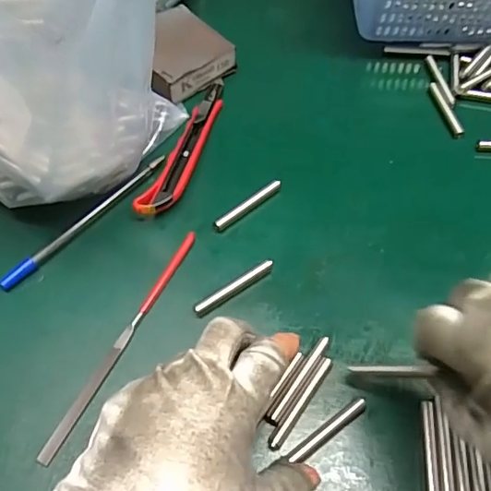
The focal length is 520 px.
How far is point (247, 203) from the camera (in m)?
0.361
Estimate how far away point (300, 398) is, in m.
0.285
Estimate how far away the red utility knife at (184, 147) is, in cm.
39.1
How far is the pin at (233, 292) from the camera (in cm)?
32.7
